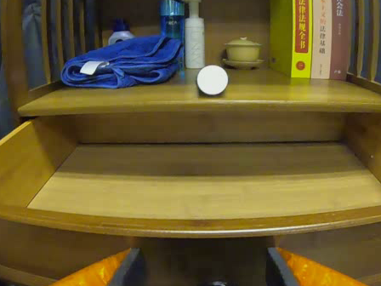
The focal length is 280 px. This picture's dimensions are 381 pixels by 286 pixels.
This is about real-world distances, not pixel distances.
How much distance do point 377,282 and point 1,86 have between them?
1.043 m

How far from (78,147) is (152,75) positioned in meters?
0.205

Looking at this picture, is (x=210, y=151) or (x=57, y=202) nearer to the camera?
(x=57, y=202)

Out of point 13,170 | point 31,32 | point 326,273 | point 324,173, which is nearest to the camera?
point 326,273

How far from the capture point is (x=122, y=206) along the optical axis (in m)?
0.324

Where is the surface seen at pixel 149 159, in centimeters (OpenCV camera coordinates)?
(-6.5, 3.0, 43.3)

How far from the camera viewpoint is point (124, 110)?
1.069ft

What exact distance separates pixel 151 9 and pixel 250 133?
0.406 meters

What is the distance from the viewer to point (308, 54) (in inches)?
17.84

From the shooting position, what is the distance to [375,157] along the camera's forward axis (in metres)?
0.349

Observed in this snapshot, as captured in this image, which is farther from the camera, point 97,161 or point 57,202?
point 97,161

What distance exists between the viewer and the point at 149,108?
326mm

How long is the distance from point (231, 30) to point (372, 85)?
35.3cm

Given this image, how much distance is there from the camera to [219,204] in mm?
323

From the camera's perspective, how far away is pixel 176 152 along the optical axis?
1.484 ft

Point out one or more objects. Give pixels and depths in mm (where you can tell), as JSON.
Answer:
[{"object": "folded blue towel", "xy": [121, 65], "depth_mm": 402}, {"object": "wooden drawer", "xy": [212, 226]}, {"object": "countertop", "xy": [300, 96], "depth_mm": 330}, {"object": "white pump bottle", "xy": [194, 34], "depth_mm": 561}, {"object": "small lidded tan cup", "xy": [242, 51], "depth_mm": 539}]

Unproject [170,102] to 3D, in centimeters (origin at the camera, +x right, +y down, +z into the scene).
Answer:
(-2.4, -5.4, 32.3)

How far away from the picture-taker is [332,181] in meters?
0.352
